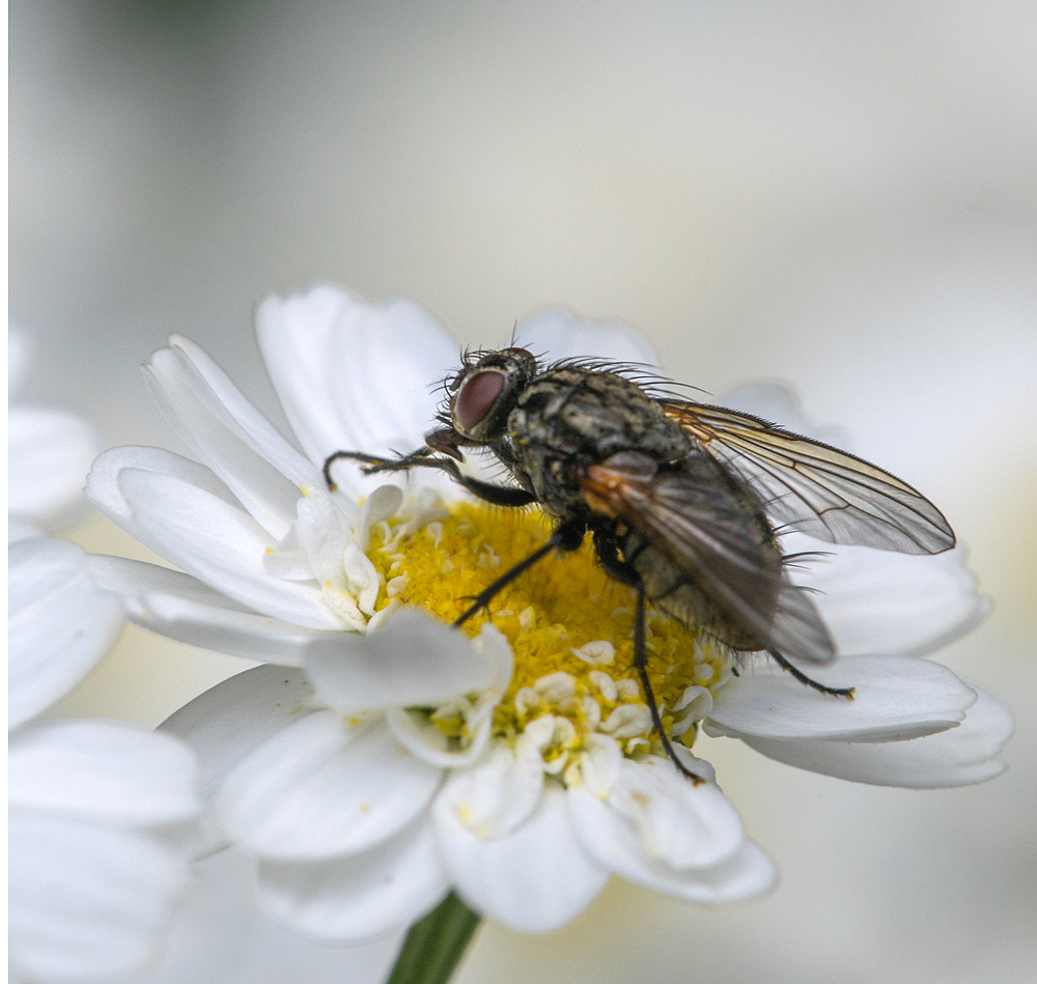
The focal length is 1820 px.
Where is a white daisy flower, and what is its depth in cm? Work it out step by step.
Location: (443, 704)
Endpoints: (88, 493), (990, 772)
Size in the image = sqrt((990 - 88)^2 + (772 - 493)^2) = 944 px
Real size: about 1.5 cm
Distance = focal length * real size / size in the image = 1820 * 1.5 / 944 = 2.9 cm
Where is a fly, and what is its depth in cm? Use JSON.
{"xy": [671, 498], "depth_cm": 2.8}
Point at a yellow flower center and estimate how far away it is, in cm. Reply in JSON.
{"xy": [549, 629], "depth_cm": 2.9}
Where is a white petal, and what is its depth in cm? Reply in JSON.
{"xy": [913, 755], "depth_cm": 3.0}
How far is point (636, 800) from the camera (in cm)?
2.7
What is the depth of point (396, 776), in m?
0.026
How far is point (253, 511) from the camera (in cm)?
3.0
